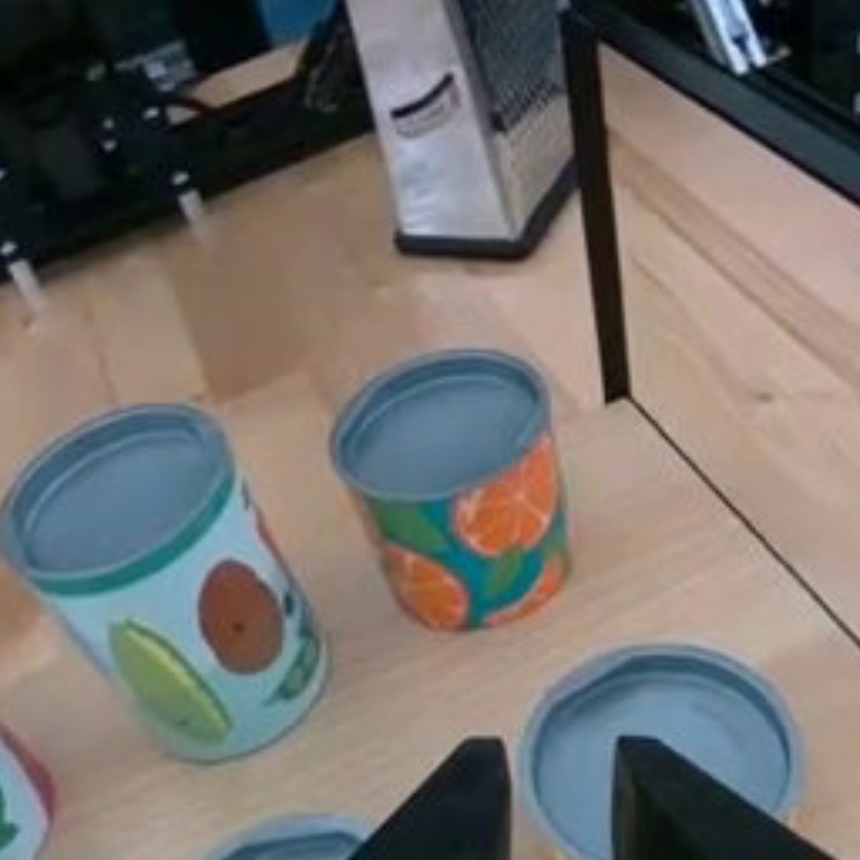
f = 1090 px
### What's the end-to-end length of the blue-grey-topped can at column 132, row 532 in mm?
102 mm, roughly.

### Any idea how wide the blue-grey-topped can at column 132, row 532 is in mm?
The blue-grey-topped can at column 132, row 532: about 57 mm.

